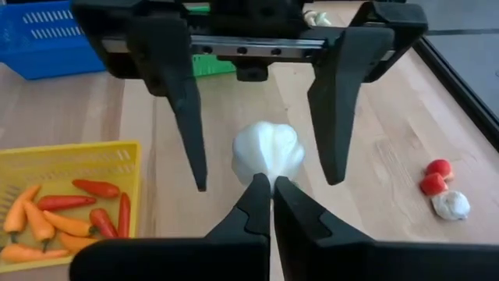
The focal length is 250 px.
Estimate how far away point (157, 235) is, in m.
0.268
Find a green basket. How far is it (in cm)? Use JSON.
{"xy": [208, 66], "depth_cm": 38.4}
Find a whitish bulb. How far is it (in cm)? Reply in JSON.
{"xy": [267, 147], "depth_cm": 11.7}
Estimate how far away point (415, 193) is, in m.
0.323
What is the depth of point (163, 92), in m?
0.151
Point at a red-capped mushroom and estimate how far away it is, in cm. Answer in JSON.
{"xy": [440, 167], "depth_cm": 32.1}
